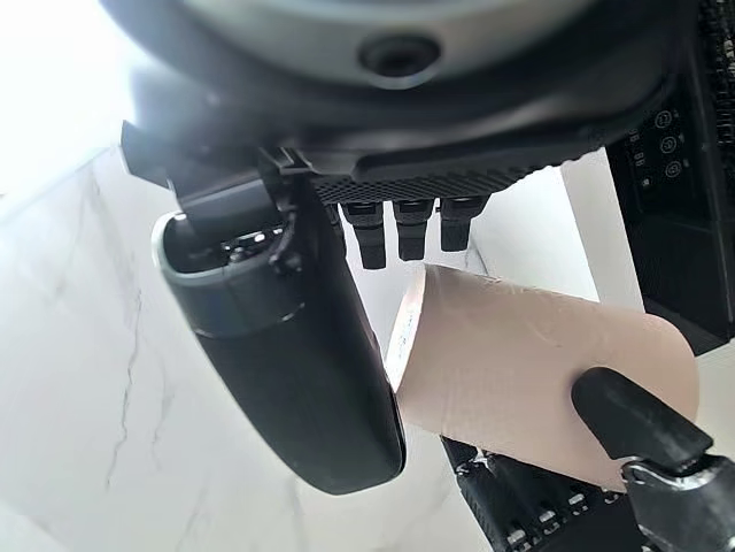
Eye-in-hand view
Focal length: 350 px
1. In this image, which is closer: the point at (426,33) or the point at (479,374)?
The point at (426,33)
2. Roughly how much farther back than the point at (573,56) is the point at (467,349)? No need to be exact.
97 millimetres
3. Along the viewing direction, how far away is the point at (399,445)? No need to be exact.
86 millimetres
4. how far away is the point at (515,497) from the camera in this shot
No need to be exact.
179 millimetres
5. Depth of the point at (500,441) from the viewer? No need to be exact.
145 millimetres
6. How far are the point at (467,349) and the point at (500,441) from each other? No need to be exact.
43 millimetres
